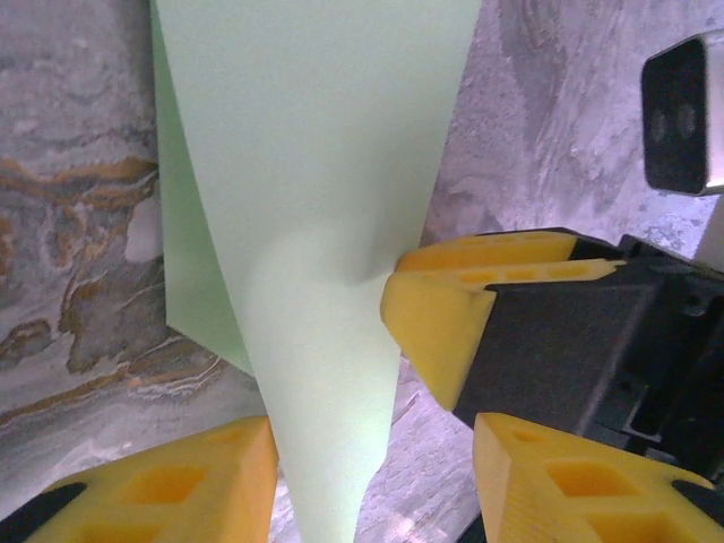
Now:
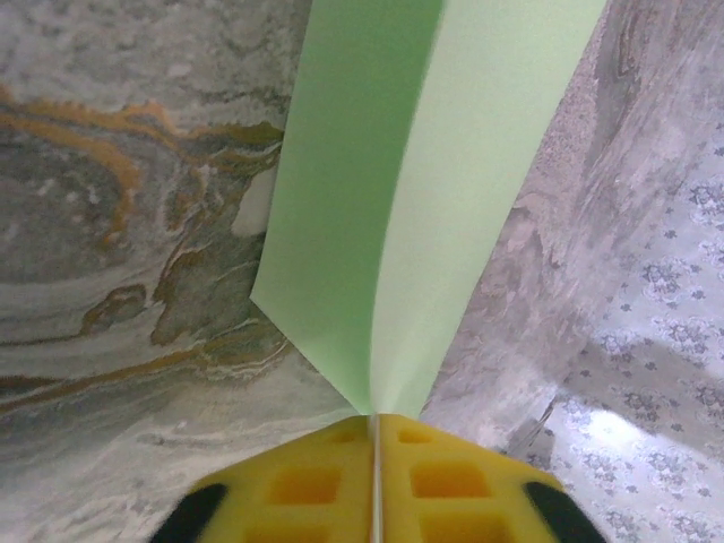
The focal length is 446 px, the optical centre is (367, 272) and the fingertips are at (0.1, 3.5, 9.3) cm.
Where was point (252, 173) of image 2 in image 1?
[132, 204]
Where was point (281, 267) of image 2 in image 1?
[186, 287]
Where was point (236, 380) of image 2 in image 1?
[175, 397]
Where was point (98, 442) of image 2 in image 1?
[39, 470]
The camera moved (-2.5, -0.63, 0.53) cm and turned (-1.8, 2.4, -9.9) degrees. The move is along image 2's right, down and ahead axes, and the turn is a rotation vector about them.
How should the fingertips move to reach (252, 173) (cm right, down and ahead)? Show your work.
Same point in image 1: (132, 204)
Lens distortion: small
Without the rotation = (132, 204) rotated by (1.8, -2.4, 9.9) degrees = (123, 146)
Shift in x = 123 - 252 = -129 px
Pixels from centre = 123 - 367 = -244 px
Depth = (focal length * move right - pixels from centre * move ahead) / shift = (446 * (-2.5) - (-244) * 0.53) / (-129) = (-1115 - (-129.32)) / (-129) = -985.68 / (-129) = 7.6 cm
Right of the camera = (x - centre x) * depth / focal length = (252 - 367) * 7.6 / 446 = -2.0 cm
Down from the camera = (y - centre y) * depth / focal length = (173 - 272) * 7.6 / 446 = -1.7 cm
Offset = (right, down, depth) - fingertips = (-2.0, -1.7, 7.6) - (0.1, 3.5, 9.3) = (-2.1, -5.2, -1.7) cm
Between the fingers? no
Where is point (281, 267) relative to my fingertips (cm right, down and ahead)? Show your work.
Same point in image 1: (186, 287)
Lens distortion: small
Without the rotation = (186, 287) rotated by (1.8, -2.4, 9.9) degrees = (165, 240)
Shift in x = 165 - 281 = -116 px
Pixels from centre = 165 - 367 = -202 px
Depth = (focal length * move right - pixels from centre * move ahead) / shift = (446 * (-2.5) - (-202) * 0.53) / (-116) = (-1115 - (-107.06)) / (-116) = -1007.94 / (-116) = 8.7 cm
Right of the camera = (x - centre x) * depth / focal length = (281 - 367) * 8.7 / 446 = -1.7 cm
Down from the camera = (y - centre y) * depth / focal length = (267 - 272) * 8.7 / 446 = -0.1 cm
Offset = (right, down, depth) - fingertips = (-1.7, -0.1, 8.7) - (0.1, 3.5, 9.3) = (-1.8, -3.6, -0.6) cm
Between the fingers? no
